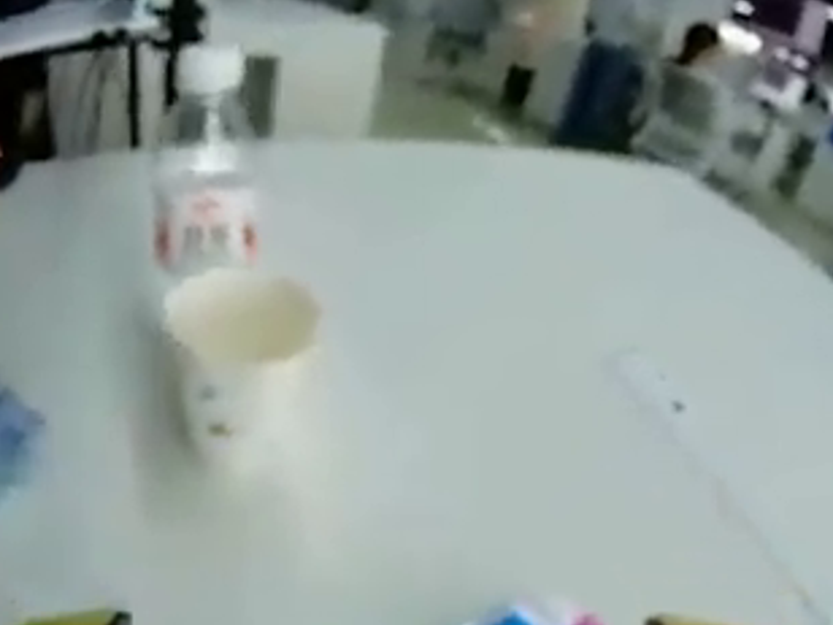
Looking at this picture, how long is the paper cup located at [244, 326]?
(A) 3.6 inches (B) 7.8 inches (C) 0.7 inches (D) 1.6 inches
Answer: (A)
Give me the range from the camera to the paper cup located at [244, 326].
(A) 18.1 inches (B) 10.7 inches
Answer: (B)
